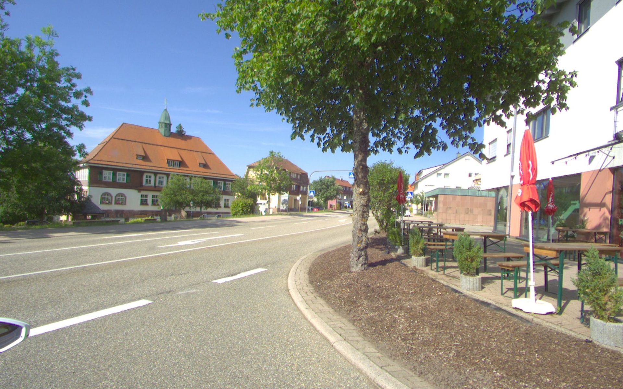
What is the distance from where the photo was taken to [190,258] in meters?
8.77

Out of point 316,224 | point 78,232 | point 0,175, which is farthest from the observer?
point 316,224

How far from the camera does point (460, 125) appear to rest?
724cm

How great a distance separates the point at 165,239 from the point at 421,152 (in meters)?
9.94

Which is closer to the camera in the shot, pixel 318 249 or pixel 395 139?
pixel 395 139

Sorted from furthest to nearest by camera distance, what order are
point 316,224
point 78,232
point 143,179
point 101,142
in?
point 101,142
point 143,179
point 316,224
point 78,232

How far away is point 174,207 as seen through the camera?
63.5 m

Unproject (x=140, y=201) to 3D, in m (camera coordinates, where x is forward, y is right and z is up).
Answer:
(58.00, -31.13, -0.17)

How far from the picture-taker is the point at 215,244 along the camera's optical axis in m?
11.4

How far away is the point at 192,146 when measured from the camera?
226 feet

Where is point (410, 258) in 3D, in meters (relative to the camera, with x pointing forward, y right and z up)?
(7.89, 2.45, -1.39)

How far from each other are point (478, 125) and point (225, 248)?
8.27m

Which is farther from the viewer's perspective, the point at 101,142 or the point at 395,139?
the point at 101,142

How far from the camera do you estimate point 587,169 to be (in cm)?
990

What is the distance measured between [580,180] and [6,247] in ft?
59.6

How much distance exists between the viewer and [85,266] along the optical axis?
729cm

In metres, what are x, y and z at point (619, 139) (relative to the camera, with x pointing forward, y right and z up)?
(8.59, 8.29, 1.57)

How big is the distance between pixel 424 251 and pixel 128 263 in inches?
279

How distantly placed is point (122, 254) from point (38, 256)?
1.91 meters

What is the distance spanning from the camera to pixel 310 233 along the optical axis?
56.2ft

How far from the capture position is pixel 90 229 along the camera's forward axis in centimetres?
1436

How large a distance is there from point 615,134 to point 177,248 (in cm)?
1314

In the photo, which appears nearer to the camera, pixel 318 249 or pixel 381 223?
pixel 318 249
